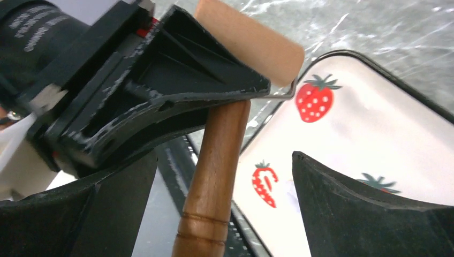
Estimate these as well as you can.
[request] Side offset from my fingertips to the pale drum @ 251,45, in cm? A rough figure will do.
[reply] 2 centimetres right, roughly.
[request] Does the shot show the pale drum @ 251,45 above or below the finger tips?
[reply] In the shot, the pale drum @ 251,45 is above the finger tips.
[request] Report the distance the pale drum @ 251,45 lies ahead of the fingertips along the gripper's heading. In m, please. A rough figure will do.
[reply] I'd say 0.06 metres.
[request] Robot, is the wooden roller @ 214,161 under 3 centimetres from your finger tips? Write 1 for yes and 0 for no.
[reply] 1
